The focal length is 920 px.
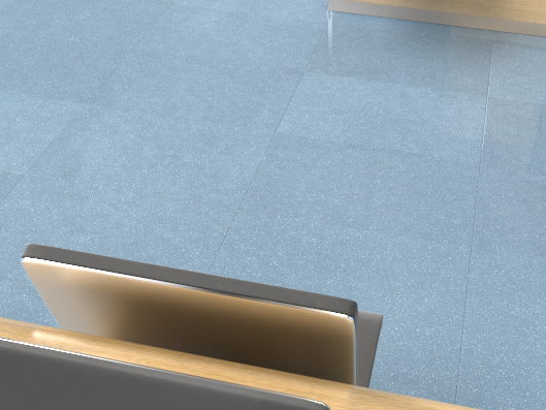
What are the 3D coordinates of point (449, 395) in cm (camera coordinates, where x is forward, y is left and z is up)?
(231, -44, -47)

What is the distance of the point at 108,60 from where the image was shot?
375cm

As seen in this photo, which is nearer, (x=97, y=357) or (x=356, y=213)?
(x=97, y=357)

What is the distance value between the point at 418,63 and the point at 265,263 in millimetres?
1462

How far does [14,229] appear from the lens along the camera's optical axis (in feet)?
9.27

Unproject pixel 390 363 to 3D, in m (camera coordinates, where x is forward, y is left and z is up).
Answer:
(2.40, -0.31, -0.41)

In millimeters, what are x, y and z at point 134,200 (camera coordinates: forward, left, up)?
(2959, 444, 14)

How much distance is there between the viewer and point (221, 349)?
4.72 ft

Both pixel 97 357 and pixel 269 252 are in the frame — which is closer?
pixel 97 357

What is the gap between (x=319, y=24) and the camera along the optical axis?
4.09 meters

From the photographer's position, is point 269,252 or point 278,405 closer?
point 278,405

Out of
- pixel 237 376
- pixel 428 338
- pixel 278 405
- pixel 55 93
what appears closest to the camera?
pixel 278 405

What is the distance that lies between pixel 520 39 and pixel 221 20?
1339 millimetres

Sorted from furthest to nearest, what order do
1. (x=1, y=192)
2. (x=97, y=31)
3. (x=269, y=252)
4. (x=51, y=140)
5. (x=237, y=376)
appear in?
(x=97, y=31) → (x=51, y=140) → (x=1, y=192) → (x=269, y=252) → (x=237, y=376)

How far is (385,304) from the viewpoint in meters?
2.58

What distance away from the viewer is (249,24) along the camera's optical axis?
407cm

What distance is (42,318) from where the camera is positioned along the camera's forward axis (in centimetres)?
251

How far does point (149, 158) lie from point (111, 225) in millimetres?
389

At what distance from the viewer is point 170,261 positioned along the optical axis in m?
2.71

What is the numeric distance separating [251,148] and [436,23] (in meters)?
1.36

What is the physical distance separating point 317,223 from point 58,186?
0.86m

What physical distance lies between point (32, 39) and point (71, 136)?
835mm

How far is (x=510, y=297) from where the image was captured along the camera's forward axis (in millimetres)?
2610
